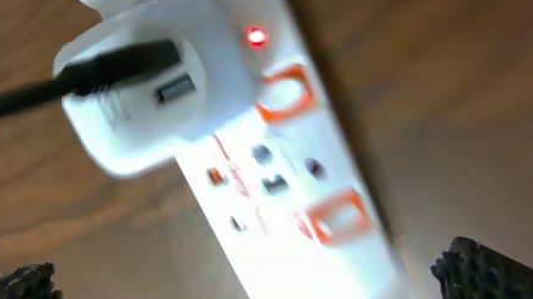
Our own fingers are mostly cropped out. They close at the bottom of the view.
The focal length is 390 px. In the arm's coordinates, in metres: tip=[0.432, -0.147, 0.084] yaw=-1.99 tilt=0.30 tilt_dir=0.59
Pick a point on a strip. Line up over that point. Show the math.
Strip: at (260, 133)
Going straight down, the gripper lands at: (273, 188)
Error right in the image ≈ -0.005 m
Error up in the image ≈ 0.022 m
Image right, in the arm's axes = (cos(yaw), sin(yaw)) = (cos(-1.99), sin(-1.99)) = (-0.407, -0.913)
Image up, in the arm's axes = (-sin(yaw), cos(yaw)) = (0.913, -0.407)
Move = error right * image right + error up * image up = -0.005 * (-0.407, -0.913) + 0.022 * (0.913, -0.407) = (0.022, -0.004) m
New position = tip + move = (0.432, -0.147) + (0.022, -0.004) = (0.454, -0.151) m
Length of the move = sqrt(0.022^2 + (-0.004)^2) = 0.022 m
Lined up to begin with (within 0.02 m)? 0.022 >= 0.02, so no
